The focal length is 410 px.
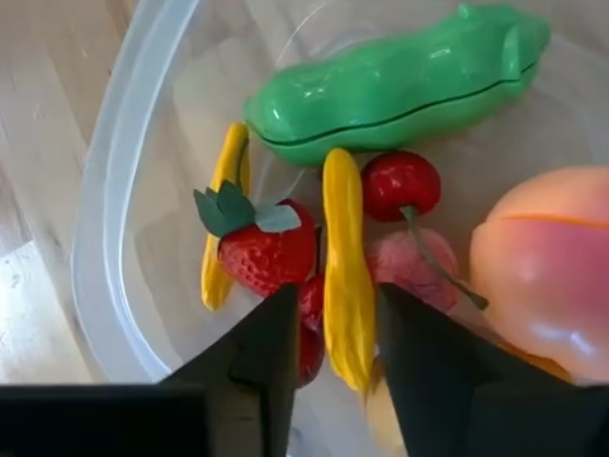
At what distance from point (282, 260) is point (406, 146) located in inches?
1.94

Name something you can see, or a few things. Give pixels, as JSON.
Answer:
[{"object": "clear tupperware", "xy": [116, 241]}]

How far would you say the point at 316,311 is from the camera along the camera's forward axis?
118 millimetres

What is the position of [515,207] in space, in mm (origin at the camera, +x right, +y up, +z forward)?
(53, 5, 101)

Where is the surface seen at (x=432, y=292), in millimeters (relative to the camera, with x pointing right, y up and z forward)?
(35, -17, 111)

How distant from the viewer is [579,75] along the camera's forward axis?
0.125 metres

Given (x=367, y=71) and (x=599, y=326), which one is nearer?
(x=599, y=326)

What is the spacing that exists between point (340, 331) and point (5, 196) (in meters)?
0.166

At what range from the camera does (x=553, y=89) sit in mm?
127

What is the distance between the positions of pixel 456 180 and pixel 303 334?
7.0 cm

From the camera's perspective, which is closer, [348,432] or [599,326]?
[599,326]

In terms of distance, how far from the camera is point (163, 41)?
159 mm

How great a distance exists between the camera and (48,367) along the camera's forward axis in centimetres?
18.2

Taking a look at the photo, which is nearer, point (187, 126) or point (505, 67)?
point (505, 67)

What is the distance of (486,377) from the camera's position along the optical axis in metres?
0.059

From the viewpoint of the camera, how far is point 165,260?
16.5 cm

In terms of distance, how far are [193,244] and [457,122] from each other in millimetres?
104

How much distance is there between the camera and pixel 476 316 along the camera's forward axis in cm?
10.8
